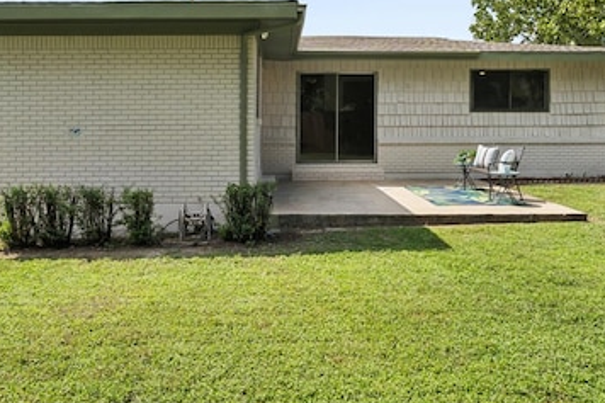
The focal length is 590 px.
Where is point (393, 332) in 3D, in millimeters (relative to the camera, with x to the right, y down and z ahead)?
(624, 892, 4132)

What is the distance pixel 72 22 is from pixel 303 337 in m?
5.25

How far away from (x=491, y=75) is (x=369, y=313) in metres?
10.1

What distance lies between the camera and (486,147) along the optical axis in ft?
40.3

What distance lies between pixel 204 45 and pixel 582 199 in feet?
22.6

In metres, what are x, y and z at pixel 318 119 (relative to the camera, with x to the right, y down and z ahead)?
(0.36, -1.84, 13.00)

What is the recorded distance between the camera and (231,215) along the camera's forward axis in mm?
6997

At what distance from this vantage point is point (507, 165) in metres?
9.80

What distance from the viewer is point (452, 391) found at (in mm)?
3284

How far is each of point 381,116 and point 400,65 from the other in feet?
3.96

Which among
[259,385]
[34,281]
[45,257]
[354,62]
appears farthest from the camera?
[354,62]

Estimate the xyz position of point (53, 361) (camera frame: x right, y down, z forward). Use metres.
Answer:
(-1.54, 0.98, 3.66)

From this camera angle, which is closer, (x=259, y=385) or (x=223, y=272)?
(x=259, y=385)

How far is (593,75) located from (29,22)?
1174 cm

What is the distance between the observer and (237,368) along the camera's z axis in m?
3.58

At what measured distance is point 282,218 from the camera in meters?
7.95

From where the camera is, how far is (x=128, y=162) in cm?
751

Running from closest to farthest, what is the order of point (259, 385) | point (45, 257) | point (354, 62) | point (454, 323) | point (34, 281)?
point (259, 385)
point (454, 323)
point (34, 281)
point (45, 257)
point (354, 62)

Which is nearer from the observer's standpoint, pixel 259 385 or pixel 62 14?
pixel 259 385

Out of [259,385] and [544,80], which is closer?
[259,385]

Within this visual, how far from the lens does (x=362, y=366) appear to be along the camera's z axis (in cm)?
361

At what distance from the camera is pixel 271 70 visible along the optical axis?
1274 centimetres

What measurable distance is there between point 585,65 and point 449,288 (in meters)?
10.3
